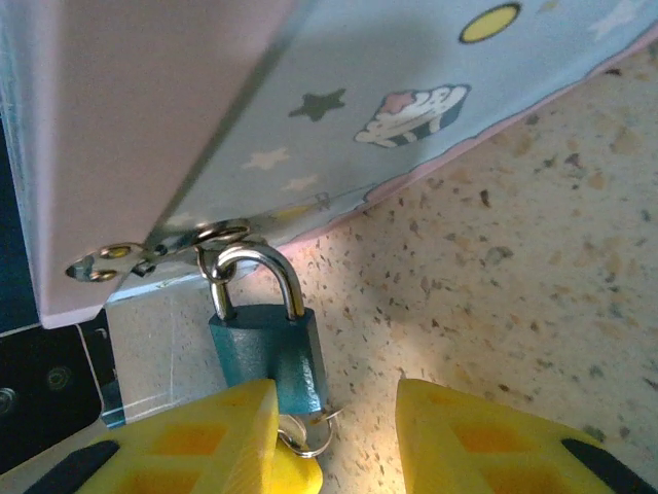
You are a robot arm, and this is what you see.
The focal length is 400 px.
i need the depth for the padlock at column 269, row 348 3.6 inches.
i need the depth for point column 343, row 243 4.7 inches.
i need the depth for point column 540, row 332 3.1 inches.
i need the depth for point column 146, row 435 2.6 inches.
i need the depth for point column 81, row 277 3.2 inches.
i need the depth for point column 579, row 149 2.7 inches.
